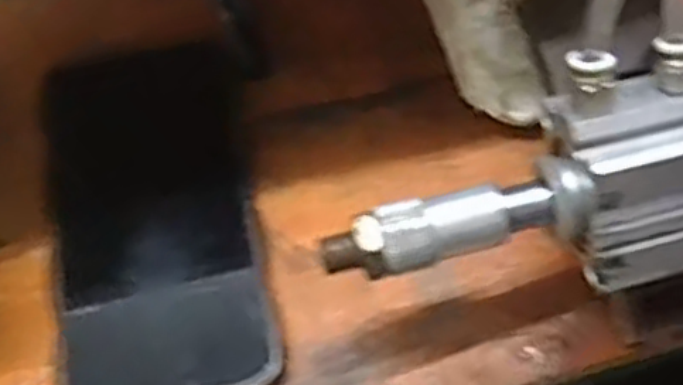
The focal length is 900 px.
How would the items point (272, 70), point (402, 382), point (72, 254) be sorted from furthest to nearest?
1. point (272, 70)
2. point (72, 254)
3. point (402, 382)

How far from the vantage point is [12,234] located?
1.284 feet

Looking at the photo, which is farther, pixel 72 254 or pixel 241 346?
pixel 72 254

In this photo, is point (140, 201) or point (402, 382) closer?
point (402, 382)

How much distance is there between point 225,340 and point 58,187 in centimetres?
10.2

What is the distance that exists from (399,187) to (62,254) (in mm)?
134

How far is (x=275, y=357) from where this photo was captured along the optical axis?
346 mm

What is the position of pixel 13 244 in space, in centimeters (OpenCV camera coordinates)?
(-12.7, 2.0, 38.9)

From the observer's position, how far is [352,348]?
353 mm

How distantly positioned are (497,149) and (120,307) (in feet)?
0.53

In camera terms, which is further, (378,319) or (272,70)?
(272,70)

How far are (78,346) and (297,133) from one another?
0.398 feet

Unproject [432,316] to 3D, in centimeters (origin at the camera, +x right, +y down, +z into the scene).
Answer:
(3.6, 4.9, 35.9)

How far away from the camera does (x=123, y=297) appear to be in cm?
36.4

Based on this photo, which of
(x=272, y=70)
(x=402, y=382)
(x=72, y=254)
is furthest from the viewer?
(x=272, y=70)

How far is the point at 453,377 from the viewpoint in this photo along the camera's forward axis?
1.121ft

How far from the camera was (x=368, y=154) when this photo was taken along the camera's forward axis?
0.40 metres

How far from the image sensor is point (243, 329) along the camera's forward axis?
34.7cm

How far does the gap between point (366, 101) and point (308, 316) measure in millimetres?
105

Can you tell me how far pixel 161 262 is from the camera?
0.37m

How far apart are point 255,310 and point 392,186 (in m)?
0.08

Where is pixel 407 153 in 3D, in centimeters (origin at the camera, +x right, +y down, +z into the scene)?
(2.9, -1.7, 39.3)

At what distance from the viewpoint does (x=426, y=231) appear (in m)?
0.29
